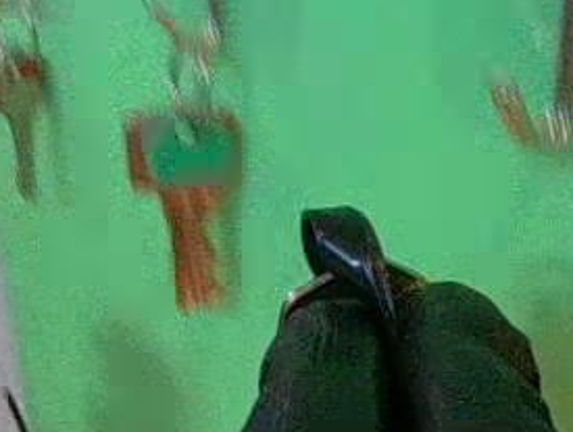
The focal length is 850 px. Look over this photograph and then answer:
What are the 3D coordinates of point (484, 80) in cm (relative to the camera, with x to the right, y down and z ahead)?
(3.0, -2.0, 12.6)

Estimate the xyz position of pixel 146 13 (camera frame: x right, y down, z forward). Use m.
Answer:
(-0.033, -0.048, 0.205)

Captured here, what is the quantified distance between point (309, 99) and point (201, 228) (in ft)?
0.165

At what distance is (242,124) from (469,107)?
0.067 metres

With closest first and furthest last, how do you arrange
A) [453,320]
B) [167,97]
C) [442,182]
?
[453,320], [442,182], [167,97]

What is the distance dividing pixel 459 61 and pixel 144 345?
0.163 meters

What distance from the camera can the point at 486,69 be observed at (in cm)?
12.5

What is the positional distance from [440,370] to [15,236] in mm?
289

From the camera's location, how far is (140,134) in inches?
7.37

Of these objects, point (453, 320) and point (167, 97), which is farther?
point (167, 97)

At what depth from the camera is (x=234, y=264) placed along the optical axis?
20.4 centimetres

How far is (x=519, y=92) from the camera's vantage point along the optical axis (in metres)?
0.121

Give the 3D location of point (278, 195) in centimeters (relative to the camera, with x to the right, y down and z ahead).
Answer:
(-0.2, -0.4, 18.1)

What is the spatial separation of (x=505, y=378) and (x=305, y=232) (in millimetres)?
36

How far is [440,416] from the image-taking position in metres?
0.071

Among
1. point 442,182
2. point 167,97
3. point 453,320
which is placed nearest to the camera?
point 453,320

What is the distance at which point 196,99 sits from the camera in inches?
7.50

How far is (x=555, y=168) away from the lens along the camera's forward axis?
0.119 m

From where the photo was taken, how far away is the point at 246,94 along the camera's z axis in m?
0.180

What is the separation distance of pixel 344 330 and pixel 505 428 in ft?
0.072

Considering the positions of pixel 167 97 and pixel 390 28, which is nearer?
pixel 390 28

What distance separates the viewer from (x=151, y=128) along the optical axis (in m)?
0.188
